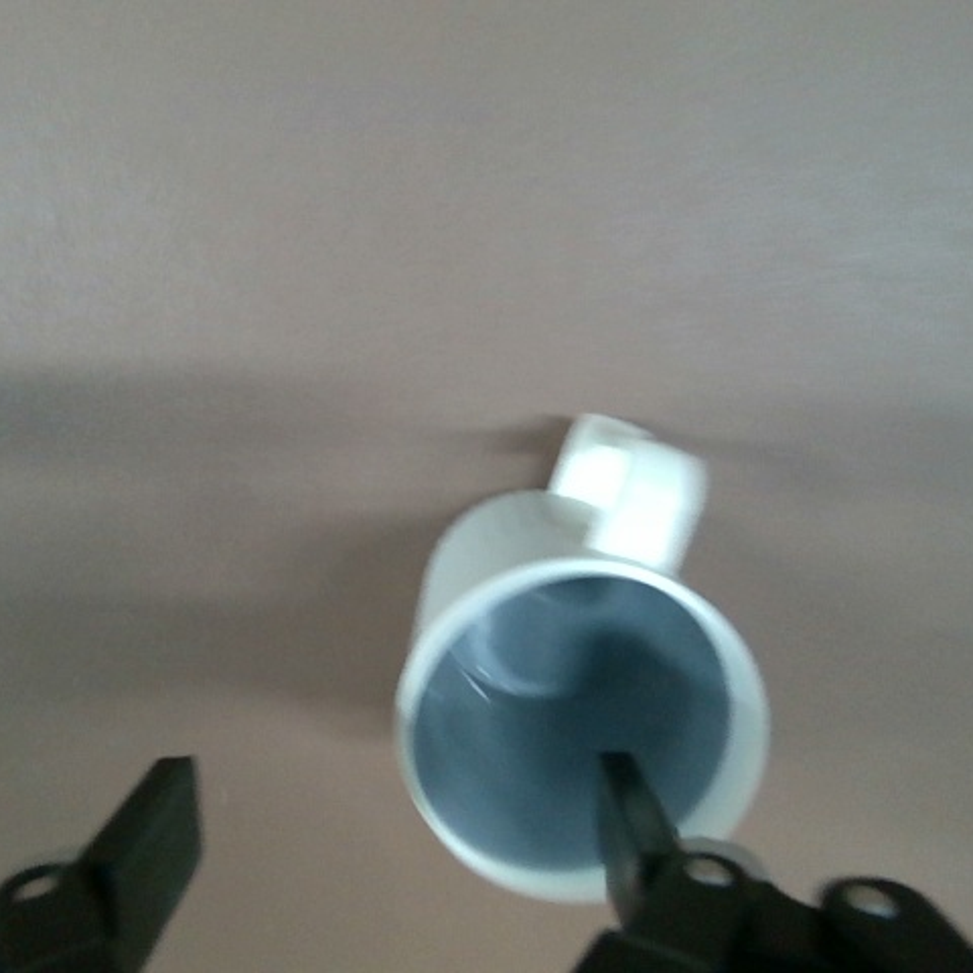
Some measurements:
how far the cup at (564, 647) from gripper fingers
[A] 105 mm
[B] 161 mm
[A]

